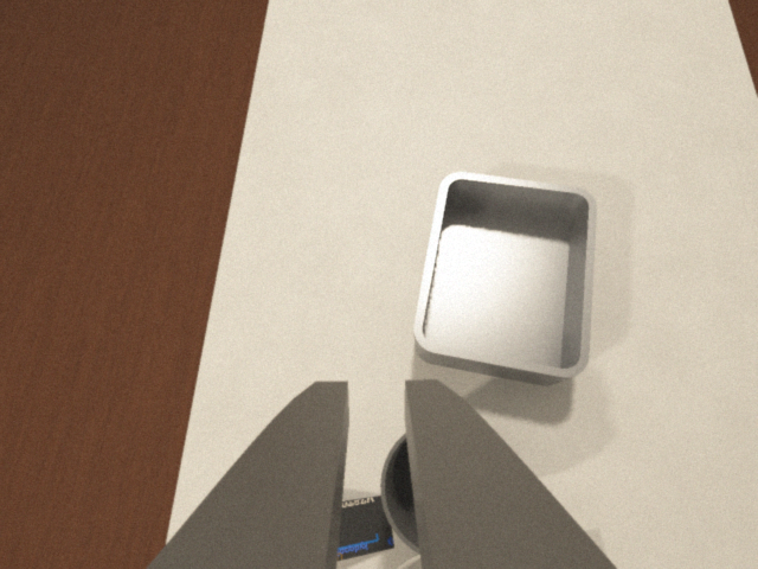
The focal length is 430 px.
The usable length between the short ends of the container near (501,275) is 6.9 inches.
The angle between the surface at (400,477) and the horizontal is 0 degrees.
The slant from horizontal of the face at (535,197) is 90 degrees.
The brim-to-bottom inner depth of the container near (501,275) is 2.2 inches.
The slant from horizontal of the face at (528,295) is 0 degrees.
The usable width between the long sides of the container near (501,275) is 5.4 inches.
